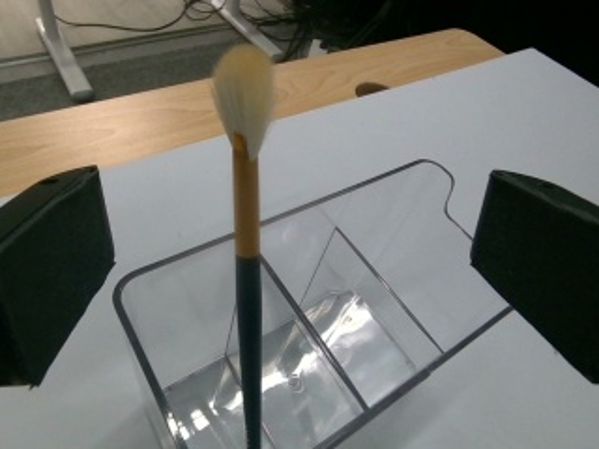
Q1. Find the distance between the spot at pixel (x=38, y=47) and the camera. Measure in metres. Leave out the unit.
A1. 1.429

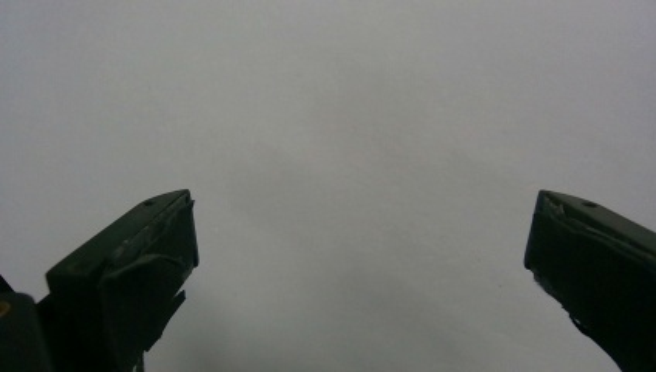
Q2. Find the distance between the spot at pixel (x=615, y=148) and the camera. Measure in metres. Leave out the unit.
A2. 0.187

